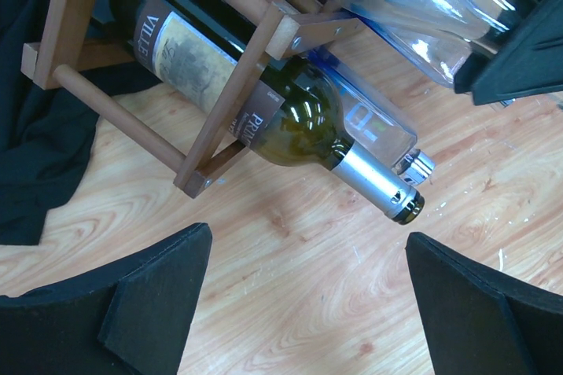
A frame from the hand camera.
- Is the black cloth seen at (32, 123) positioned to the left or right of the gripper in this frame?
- Left, as far as I can tell.
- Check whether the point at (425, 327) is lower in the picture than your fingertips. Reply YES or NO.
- YES.
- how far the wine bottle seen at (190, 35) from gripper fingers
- The wine bottle seen at (190, 35) is 14.2 centimetres away.
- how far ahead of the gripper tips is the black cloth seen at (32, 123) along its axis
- The black cloth seen at (32, 123): 16.0 centimetres.
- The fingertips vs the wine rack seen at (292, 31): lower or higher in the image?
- In the image, the fingertips appear lower than the wine rack seen at (292, 31).
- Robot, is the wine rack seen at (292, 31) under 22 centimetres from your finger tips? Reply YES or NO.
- YES.
